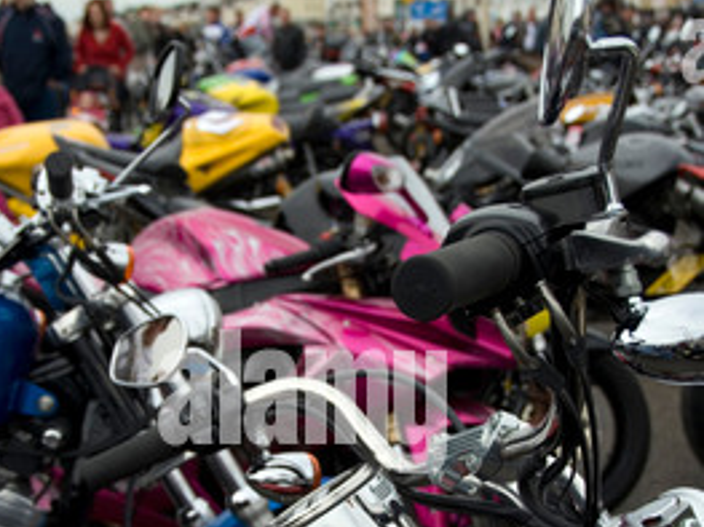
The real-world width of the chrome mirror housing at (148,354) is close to 0.10 meters.
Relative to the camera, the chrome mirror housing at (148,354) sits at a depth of 1.99 meters.
